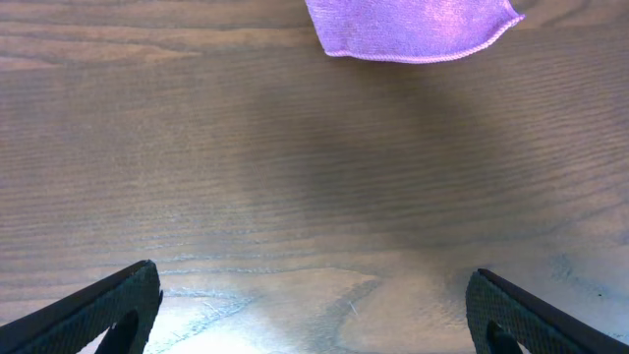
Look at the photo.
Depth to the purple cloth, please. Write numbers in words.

Twenty-four centimetres

